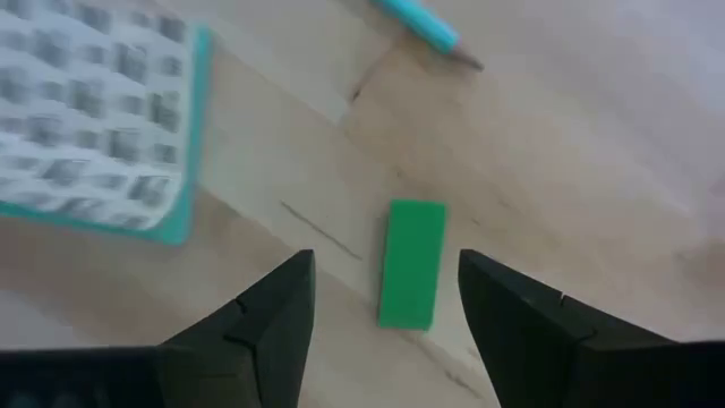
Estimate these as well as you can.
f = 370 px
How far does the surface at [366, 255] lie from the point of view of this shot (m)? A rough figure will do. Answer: 0.13 meters
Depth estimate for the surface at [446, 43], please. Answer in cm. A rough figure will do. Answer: 12 centimeters
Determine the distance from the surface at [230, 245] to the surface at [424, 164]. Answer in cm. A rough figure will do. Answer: 8 centimeters
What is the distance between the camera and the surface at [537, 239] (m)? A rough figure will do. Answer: 0.13 meters
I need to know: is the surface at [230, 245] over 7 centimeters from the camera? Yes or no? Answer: yes
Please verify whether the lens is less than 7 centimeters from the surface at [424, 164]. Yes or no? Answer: no
